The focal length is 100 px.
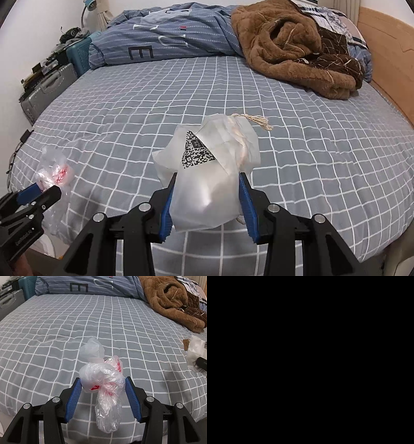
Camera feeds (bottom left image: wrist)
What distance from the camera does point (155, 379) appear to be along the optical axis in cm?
25.2

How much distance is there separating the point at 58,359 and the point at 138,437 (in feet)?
0.93

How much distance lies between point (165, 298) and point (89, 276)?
60.5 centimetres

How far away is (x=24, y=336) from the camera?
319 mm

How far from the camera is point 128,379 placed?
10.8cm

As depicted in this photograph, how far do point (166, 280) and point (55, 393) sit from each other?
1.03 meters

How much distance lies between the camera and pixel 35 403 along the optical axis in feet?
0.62

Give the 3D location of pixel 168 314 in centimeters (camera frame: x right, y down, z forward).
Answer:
(44.3, -30.2, 55.8)

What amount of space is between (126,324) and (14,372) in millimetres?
454

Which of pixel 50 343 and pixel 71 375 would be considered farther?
pixel 50 343

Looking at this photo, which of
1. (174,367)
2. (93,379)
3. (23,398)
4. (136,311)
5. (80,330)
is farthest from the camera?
(136,311)

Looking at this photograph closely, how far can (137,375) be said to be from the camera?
0.26 metres

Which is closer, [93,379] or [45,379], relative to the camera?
[93,379]

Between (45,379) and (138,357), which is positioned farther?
(138,357)

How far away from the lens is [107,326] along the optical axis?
0.40 metres

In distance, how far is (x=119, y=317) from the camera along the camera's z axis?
1.550ft

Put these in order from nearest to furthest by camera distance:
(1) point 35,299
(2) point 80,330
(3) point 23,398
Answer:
1. (3) point 23,398
2. (2) point 80,330
3. (1) point 35,299

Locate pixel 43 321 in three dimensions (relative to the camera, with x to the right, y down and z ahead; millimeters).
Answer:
(-273, -175, 396)

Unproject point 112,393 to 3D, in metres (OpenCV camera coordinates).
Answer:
(0.010, 0.038, 0.112)

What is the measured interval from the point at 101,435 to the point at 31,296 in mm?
1171

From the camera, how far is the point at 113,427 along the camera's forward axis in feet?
0.36

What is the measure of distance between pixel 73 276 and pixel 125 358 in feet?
2.55

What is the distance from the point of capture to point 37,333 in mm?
339
